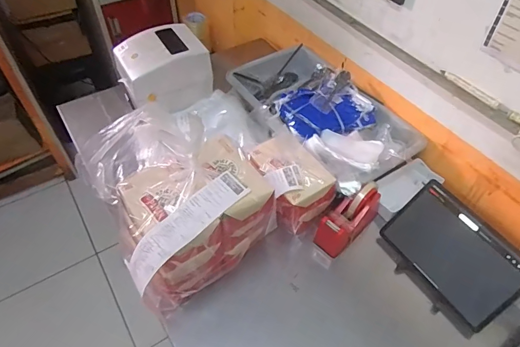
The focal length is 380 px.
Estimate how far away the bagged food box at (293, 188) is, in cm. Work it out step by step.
Edges: (258, 144), (318, 217)
Physical size ≈ 20.4 cm
Size in the image = √((318 - 258)² + (217 - 144)²) = 94 px
Distance = focal length × physical size / size in the image = 380 × 20.4 / 94 = 82.5 cm
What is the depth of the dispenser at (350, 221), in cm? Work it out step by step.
Edges: (316, 246), (376, 186)
Physical size ≈ 18.1 cm
Size in the image = √((376 - 316)² + (246 - 186)²) = 85 px
Distance = focal length × physical size / size in the image = 380 × 18.1 / 85 = 80.9 cm
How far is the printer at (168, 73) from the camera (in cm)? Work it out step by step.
Edges: (115, 66), (211, 66)
Physical size ≈ 25.2 cm
Size in the image = 211 - 115 = 96 px
Distance = focal length × physical size / size in the image = 380 × 25.2 / 96 = 99.8 cm
